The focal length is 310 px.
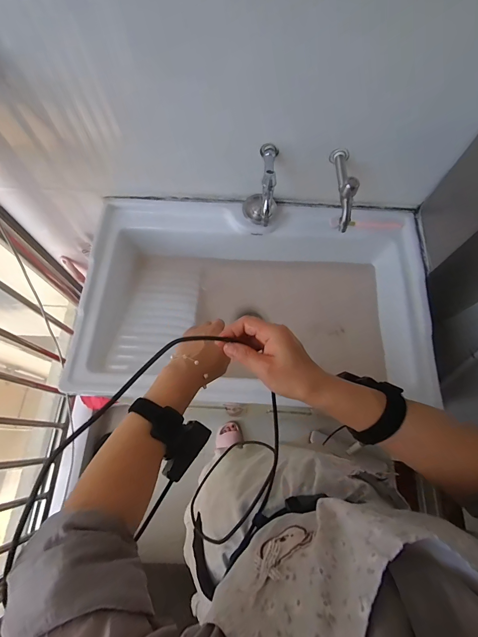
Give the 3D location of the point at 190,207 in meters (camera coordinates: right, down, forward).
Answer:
(-0.127, -0.289, 0.806)

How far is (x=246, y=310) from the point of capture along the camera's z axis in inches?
35.23

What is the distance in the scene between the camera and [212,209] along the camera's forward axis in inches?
31.60

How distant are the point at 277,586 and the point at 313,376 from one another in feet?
0.566

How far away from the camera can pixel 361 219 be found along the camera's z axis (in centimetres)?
86.9

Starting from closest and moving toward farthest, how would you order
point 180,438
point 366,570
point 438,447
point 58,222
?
point 366,570, point 438,447, point 180,438, point 58,222

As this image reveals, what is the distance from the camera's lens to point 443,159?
700 mm

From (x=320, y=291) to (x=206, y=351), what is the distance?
0.550 meters

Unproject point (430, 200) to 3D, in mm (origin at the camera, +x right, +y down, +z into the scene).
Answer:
(479, -296, 776)

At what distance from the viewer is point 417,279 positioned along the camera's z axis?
75.4cm

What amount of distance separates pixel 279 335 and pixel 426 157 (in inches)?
27.26

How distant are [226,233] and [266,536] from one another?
2.247 feet

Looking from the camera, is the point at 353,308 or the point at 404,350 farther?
the point at 353,308

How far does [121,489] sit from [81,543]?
7.4cm

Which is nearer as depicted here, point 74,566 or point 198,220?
point 74,566

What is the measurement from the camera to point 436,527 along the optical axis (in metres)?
0.279

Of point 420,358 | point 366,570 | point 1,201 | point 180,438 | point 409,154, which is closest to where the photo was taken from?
point 366,570

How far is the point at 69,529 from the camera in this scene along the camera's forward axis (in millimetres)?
241

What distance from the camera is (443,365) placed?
3.056ft

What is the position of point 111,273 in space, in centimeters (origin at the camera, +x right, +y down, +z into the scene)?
(-32.8, -11.5, 79.4)

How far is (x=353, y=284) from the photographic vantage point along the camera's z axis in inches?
34.00

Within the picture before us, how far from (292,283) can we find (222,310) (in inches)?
8.41

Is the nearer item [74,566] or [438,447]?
[74,566]
